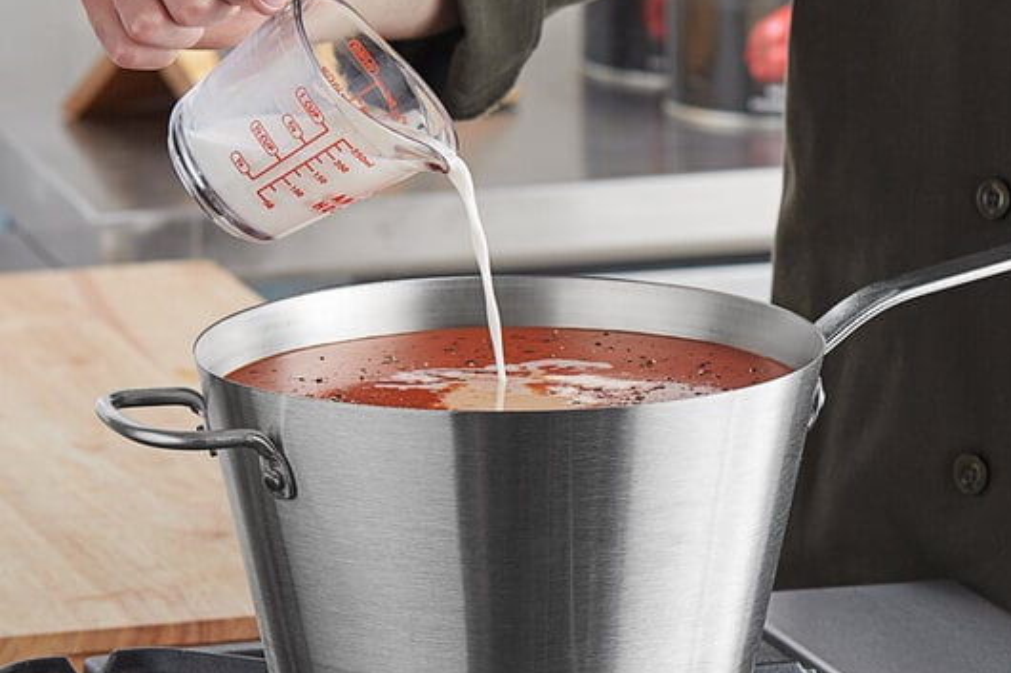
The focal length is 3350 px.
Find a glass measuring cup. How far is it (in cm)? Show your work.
Position in the image: (306, 122)
Endpoints: (176, 168), (420, 81)
Span in the image = sqrt((420 - 176)^2 + (168 - 81)^2) = 259 px
True span ≈ 11.4 cm
Distance from the camera = focal length * true span / span in the image = 3350 * 11.4 / 259 = 147.5 cm
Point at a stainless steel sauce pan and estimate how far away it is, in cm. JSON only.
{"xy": [517, 519], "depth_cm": 124.2}
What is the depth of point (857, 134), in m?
1.846
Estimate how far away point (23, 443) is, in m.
1.910
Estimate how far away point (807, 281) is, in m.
1.894
